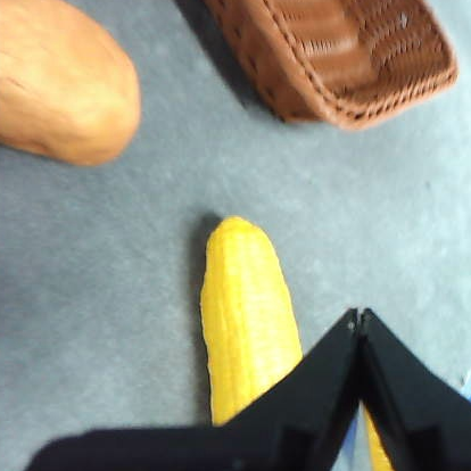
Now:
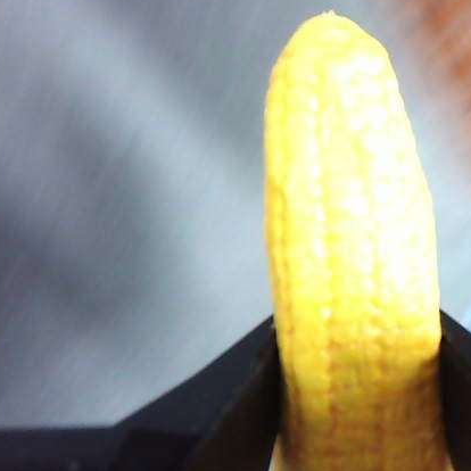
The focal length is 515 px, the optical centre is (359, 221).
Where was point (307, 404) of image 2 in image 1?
moved
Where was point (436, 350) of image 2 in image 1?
moved
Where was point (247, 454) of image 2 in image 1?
on the gripper
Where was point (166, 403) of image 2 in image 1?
on the gripper
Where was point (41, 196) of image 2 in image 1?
[198, 135]
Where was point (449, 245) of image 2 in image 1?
out of view
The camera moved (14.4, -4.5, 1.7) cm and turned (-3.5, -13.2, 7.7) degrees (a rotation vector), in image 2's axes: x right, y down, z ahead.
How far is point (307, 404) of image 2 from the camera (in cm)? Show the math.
Match in image 1: it moved, so can't triangulate
Estimated depth ≈ 10.3 cm
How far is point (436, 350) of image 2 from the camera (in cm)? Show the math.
Match in image 1: it moved, so can't triangulate
Estimated depth ≈ 11.2 cm
